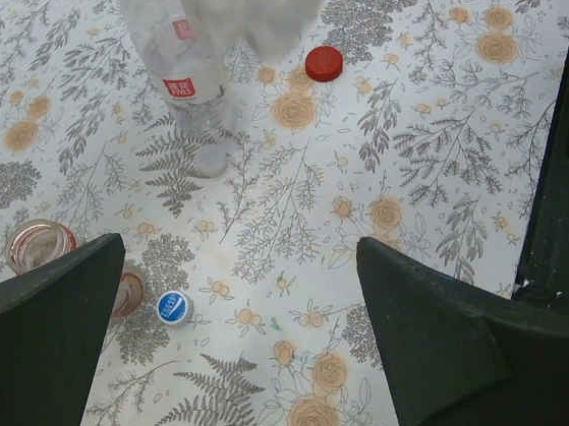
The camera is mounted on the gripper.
If the robot picked up the red cap at 324,63, would it need to carry it left or right to reach the bottle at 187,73?
left
gripper goes 110 mm forward, fingertips short of the bottle? Yes or no?
yes
